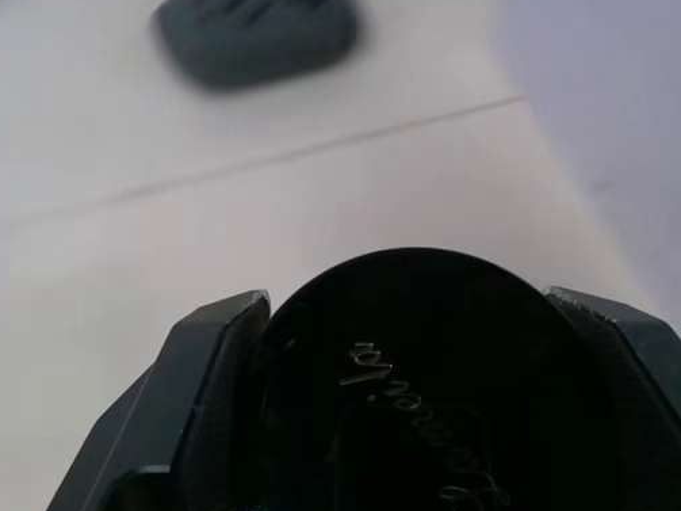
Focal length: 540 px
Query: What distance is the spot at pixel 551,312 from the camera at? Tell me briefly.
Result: The camera is 7.7 cm from the spot at pixel 551,312.
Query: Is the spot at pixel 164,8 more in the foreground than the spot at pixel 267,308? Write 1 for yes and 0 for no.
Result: 0
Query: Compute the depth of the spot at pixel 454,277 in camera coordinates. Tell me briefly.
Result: The depth is 8.0 cm.
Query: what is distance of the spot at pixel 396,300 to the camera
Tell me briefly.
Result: I'd estimate 7.9 cm.
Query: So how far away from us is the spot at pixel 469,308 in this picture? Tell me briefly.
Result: About 7.8 cm from the camera.
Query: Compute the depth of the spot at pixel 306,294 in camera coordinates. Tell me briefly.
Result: The spot at pixel 306,294 sits about 7.9 cm away.
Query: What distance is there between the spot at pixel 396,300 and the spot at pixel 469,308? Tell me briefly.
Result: It comes to 1.1 cm.
